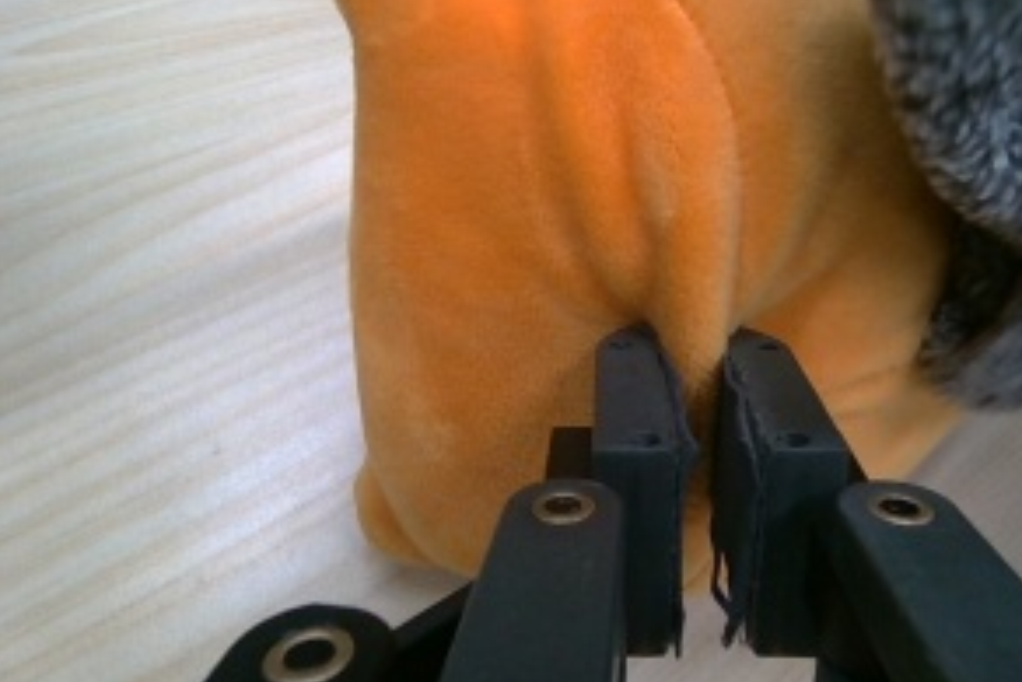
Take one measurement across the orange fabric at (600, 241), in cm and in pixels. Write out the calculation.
Actual size ≈ 8.4 cm
Opposite edges: (351, 256), (945, 222)
Apparent size = sqrt((945 - 351)^2 + (256 - 222)^2) = 595 px
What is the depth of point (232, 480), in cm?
15.4
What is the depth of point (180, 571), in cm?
14.2
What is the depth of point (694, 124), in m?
0.088
